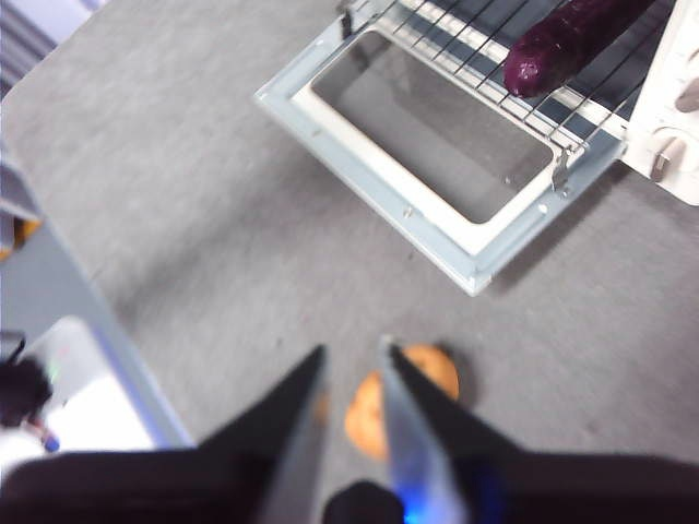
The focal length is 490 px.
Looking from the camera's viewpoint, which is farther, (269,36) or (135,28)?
(135,28)

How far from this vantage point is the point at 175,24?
0.60m

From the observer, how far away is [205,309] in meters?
0.47

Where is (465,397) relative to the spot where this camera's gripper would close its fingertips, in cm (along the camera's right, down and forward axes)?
(8.4, 8.2, 25.0)

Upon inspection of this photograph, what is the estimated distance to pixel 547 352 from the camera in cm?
37.8

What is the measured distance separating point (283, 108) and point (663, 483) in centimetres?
45.6

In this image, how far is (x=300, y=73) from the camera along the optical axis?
48.6cm

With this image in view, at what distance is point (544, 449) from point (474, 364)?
7.6 cm

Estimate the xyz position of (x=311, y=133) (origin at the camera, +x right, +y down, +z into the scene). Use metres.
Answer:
(-0.042, -0.116, 0.450)

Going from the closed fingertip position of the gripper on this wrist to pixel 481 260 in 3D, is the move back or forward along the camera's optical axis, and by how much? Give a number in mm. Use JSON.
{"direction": "forward", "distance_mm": 239}

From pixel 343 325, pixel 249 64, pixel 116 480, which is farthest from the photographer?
pixel 249 64

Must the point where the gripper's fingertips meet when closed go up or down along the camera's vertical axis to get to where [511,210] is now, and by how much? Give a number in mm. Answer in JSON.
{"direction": "up", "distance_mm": 65}

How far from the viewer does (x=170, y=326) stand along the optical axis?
47.2 cm

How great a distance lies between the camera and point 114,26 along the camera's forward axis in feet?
2.06

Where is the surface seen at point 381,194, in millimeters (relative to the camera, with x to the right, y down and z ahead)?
(20, -55, 411)

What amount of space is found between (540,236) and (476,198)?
0.06m

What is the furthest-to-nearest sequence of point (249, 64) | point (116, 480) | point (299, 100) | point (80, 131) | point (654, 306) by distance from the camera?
point (80, 131)
point (249, 64)
point (299, 100)
point (654, 306)
point (116, 480)

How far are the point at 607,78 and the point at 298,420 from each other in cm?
42.3

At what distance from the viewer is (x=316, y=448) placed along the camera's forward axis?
10.8cm

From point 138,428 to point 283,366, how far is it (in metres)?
0.15

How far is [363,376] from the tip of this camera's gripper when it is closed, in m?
0.29

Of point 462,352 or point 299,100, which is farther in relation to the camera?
point 299,100

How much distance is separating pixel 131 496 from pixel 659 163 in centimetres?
36.0

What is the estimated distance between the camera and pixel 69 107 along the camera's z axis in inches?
23.74

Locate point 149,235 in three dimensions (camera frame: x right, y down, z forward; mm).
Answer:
(-217, -26, 512)

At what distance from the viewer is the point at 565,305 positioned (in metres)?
0.39

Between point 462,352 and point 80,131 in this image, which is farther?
point 80,131
